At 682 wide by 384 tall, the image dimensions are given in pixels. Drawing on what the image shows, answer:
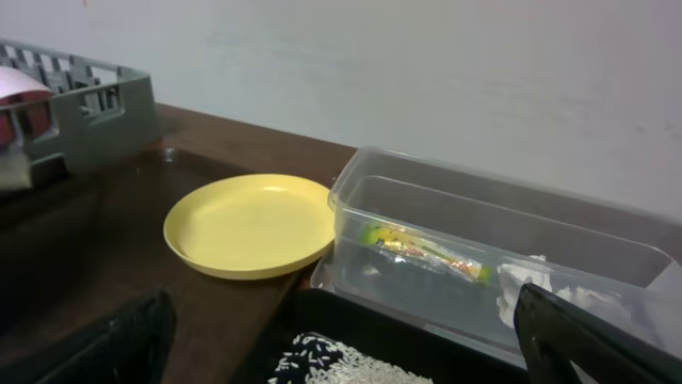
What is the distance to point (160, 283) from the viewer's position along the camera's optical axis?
306 millimetres

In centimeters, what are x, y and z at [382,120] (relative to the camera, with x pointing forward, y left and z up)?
(60.1, -7.7, 12.2)

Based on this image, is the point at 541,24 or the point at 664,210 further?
the point at 664,210

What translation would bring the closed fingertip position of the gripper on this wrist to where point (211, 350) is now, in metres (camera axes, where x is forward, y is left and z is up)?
(0.164, 0.095, -0.085)

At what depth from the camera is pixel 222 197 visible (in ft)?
1.398

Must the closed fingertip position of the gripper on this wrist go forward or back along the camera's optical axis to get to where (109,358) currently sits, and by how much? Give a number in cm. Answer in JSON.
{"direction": "back", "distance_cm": 2.4}

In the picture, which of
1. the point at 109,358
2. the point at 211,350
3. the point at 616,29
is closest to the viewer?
the point at 109,358

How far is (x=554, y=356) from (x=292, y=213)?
34.2 cm

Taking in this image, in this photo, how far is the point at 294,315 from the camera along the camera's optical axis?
0.944 ft

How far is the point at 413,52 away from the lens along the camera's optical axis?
0.537m

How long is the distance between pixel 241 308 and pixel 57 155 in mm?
315

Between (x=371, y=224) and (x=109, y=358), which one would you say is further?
(x=371, y=224)

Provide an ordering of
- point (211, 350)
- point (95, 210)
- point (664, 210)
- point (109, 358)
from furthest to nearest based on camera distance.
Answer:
point (664, 210)
point (95, 210)
point (211, 350)
point (109, 358)

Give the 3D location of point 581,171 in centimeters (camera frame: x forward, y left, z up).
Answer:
(54.8, -38.9, 3.1)

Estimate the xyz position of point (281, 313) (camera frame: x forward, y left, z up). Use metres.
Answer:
(0.284, 0.046, -0.101)

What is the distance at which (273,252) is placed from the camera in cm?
35.4

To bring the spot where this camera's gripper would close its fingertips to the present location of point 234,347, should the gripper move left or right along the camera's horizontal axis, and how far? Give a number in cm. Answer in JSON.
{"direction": "left", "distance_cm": 7.8}

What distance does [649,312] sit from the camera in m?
0.282

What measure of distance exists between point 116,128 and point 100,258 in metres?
0.233

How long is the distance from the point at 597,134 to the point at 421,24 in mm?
314

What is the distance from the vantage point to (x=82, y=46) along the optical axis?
2.300 ft

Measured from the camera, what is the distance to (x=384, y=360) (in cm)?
26.9

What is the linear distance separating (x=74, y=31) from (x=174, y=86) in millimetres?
236

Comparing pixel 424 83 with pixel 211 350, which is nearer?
pixel 211 350

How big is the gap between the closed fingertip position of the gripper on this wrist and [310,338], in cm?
20.3

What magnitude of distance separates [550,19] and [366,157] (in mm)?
350

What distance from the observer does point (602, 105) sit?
49.7 centimetres
